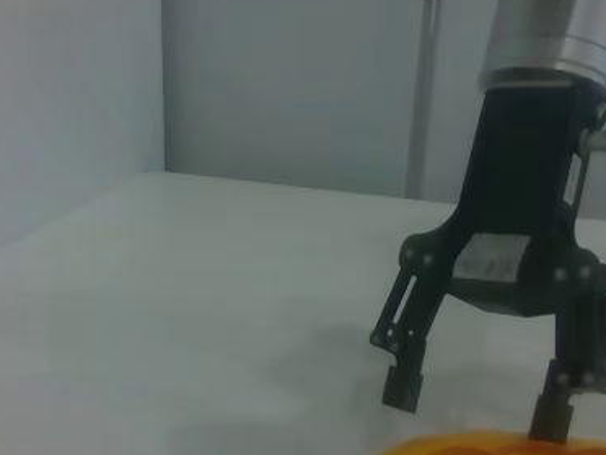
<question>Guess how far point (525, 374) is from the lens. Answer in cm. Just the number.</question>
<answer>54.7</answer>
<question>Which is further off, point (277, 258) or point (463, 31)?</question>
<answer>point (463, 31)</answer>
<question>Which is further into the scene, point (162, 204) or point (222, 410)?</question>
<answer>point (162, 204)</answer>
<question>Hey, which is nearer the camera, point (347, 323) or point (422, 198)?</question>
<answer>point (347, 323)</answer>
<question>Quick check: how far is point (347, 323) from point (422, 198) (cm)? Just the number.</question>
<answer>31.4</answer>
